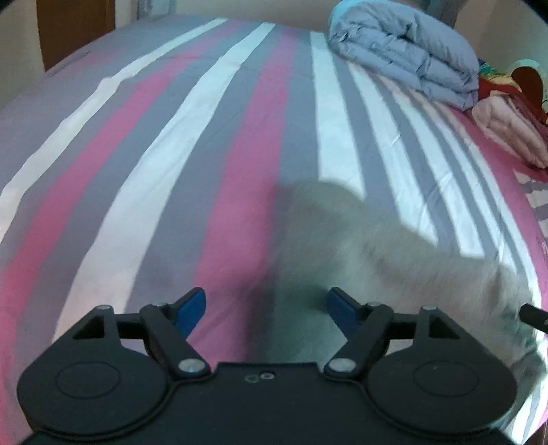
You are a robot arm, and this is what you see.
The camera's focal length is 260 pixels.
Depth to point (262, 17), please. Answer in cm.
110.9 centimetres
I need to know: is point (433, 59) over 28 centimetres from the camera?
Yes
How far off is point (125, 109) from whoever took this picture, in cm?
32.1 centimetres
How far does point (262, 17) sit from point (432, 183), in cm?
146.7 centimetres
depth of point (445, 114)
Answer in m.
0.562 metres
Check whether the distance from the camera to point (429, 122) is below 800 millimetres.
Yes
